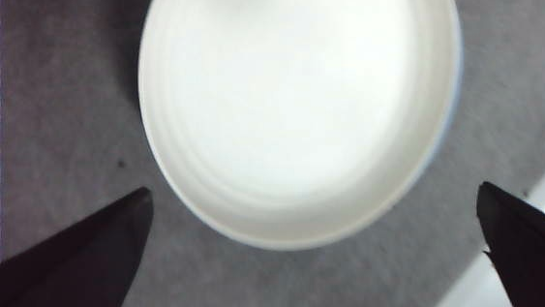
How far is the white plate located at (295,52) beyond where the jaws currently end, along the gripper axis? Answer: 15.5 centimeters
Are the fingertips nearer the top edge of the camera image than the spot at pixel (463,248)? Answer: Yes
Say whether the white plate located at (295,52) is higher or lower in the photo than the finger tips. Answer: Higher
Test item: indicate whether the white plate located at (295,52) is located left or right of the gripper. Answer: Left
